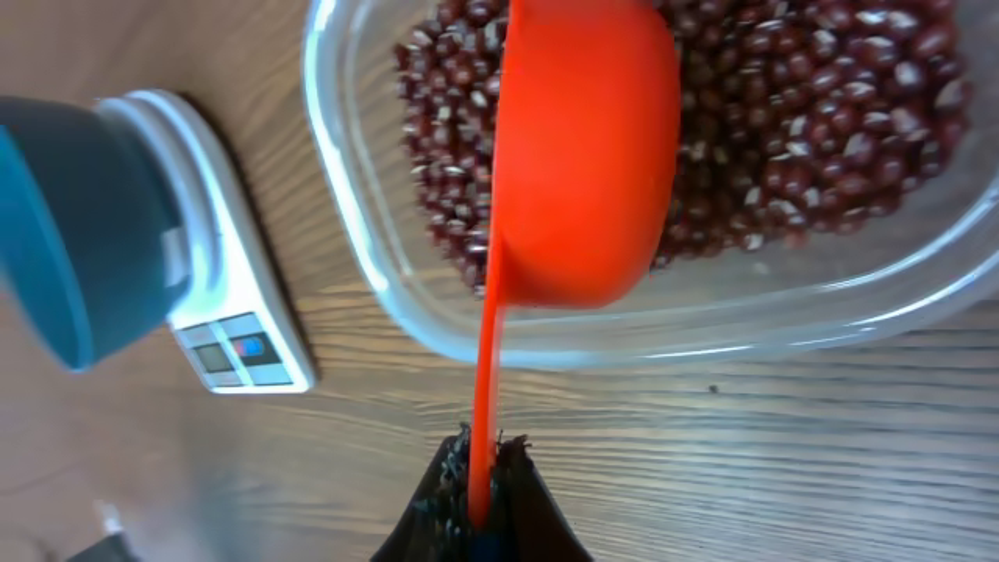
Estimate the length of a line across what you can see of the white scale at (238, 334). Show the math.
Physical size ≈ 21.4 cm
Edges: (140, 90), (260, 392)
Apparent size = √((260 − 140)² + (392 − 90)²) = 325 px
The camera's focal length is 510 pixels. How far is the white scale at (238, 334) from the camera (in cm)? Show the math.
Depth = focal length × physical size / apparent size = 510 × 21.4 / 325 = 33.6 cm
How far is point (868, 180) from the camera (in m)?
0.108
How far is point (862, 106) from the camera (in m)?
0.108
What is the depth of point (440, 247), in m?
0.166
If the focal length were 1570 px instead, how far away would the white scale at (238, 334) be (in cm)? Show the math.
Depth = focal length × physical size / apparent size = 1570 × 21.4 / 325 = 103.4 cm
